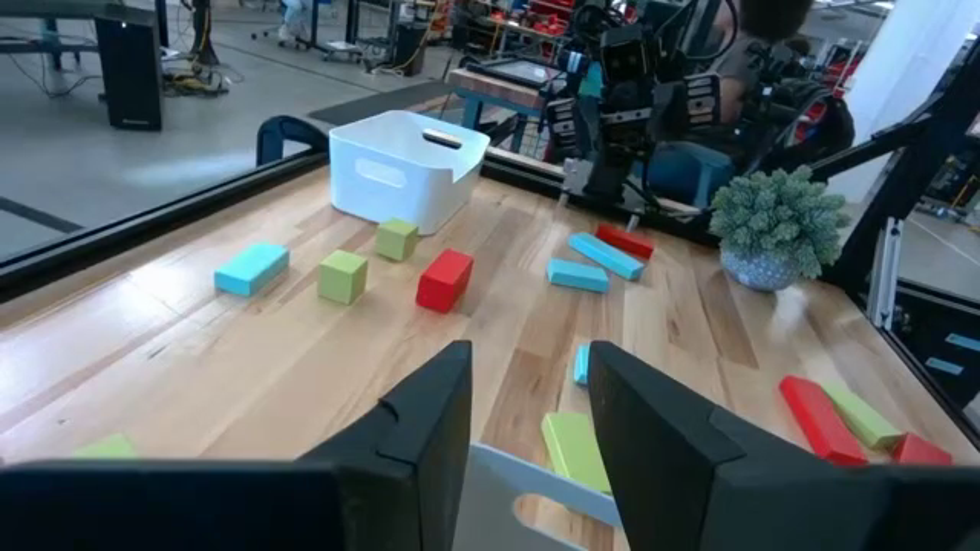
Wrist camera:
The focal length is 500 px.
Prompt: Give the along-axis distance from the fingertip plane to the small teal block located at (x=250, y=270). Use mm.
Response: 261 millimetres

Prompt: Across and up/down, how far is the red block located at (x=832, y=441) from where the TCP is pointing, in mm?
Response: right 233 millimetres, down 175 millimetres

Prompt: How far does the hand need to go straight ahead to be even with the yellow-green cube located at (x=342, y=267), in mm?
Response: 270 millimetres

Prompt: Is the yellow-green cube located at (x=342, y=267) leftward or rightward of the gripper?
Response: left

